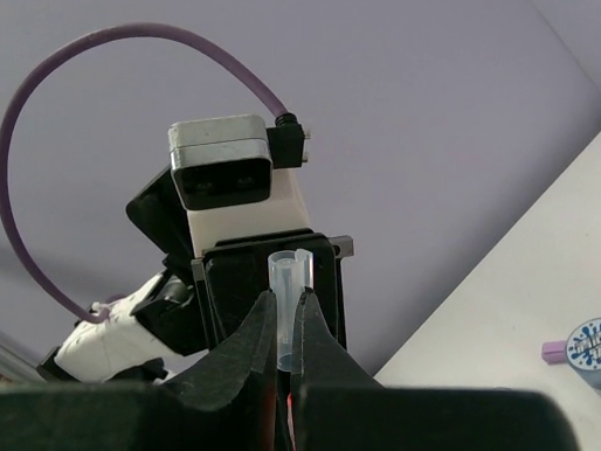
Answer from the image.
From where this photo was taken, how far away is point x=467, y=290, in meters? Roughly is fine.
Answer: I'd say 0.76m.
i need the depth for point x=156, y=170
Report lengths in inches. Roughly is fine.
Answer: The depth is 28in.
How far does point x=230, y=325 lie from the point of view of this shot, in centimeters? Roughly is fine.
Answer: It's 20cm away.
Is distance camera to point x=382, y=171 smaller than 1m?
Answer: Yes.
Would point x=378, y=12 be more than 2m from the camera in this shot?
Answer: No.
